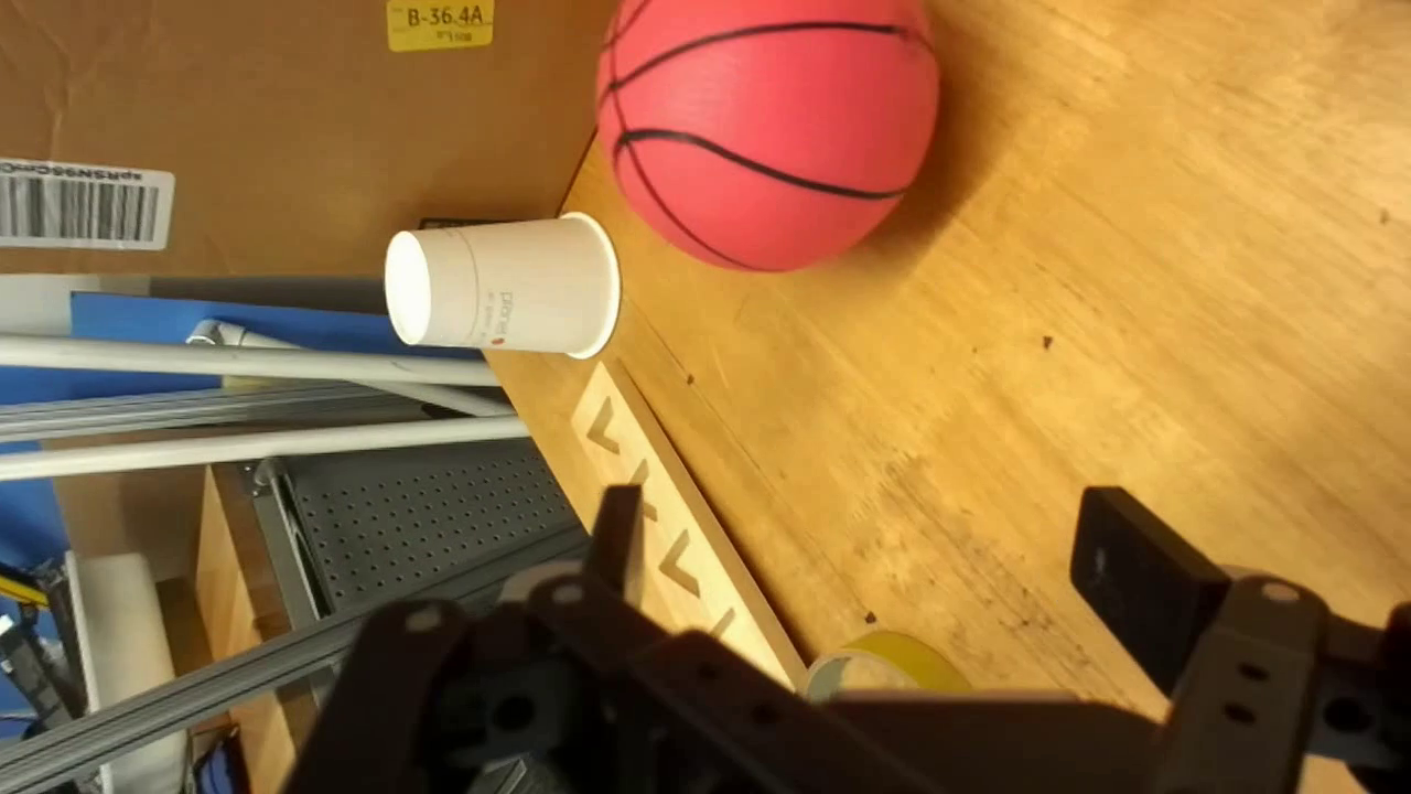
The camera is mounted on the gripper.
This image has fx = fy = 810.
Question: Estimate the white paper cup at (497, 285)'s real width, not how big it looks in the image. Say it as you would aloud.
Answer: Seven centimetres.

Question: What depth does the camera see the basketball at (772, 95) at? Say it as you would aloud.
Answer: Twenty-three centimetres.

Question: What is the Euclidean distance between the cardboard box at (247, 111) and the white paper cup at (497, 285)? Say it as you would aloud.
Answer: Thirteen centimetres.

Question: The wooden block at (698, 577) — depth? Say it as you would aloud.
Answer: Forty-one centimetres.

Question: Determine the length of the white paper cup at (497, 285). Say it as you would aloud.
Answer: Thirteen centimetres.

